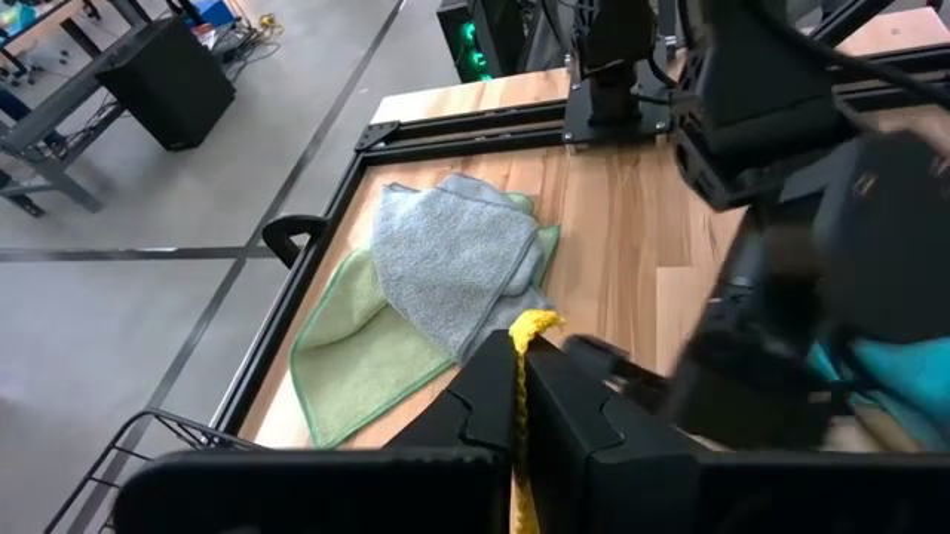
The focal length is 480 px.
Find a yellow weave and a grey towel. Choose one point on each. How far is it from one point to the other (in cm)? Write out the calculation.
Yellow weave: pixel (523, 333), depth ≈ 10.0 cm
Grey towel: pixel (453, 245), depth ≈ 52.0 cm
Offset across the image ≈ 5.5 cm
Depth offset = 52.0 − 10.0 = 42.0 cm
Distance = √(offset across the image² + depth offset²) = √(5.5² + 42.0²) = 42.4 cm
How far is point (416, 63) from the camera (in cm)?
299.4
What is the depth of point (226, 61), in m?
4.056
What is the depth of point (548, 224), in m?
0.553
